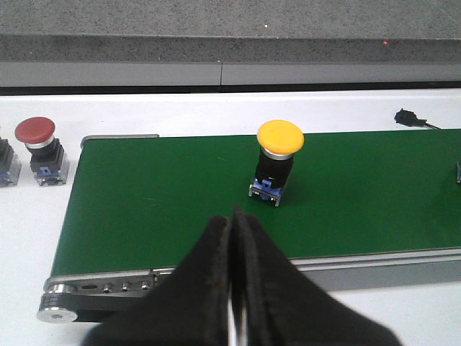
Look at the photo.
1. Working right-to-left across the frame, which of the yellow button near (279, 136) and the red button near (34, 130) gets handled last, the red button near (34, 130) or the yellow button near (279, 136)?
the red button
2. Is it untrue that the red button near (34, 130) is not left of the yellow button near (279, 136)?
yes
